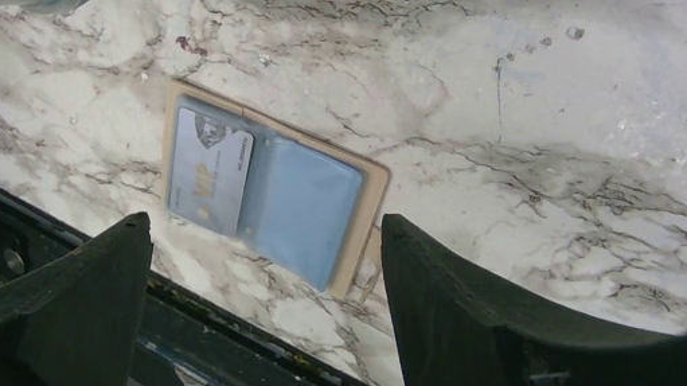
Prompt: If the end effector travels 0.1 metres straight along where it's pointed, does it stop short of the grey card? True or false?
Response: True.

Prompt: Which way must you shift to be aligned with the grey card: left or right?
Response: Going by the photo, left.

